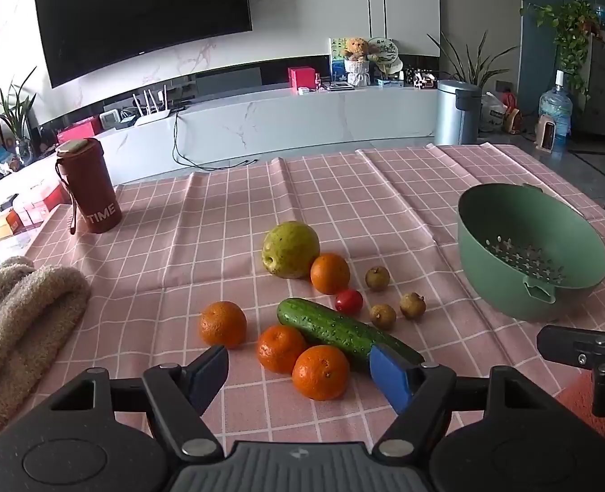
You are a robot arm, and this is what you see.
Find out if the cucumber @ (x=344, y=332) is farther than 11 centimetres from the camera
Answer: Yes
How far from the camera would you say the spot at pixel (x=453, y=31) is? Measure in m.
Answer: Approx. 1.726 metres
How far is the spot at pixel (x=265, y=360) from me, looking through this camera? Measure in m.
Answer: Approx. 0.269 metres
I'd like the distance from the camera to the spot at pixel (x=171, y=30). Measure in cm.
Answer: Approx. 141.2 centimetres
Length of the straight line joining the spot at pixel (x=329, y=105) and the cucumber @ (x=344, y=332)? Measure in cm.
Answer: Approx. 166.3 centimetres
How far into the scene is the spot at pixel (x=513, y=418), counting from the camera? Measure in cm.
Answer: Approx. 6.0 centimetres
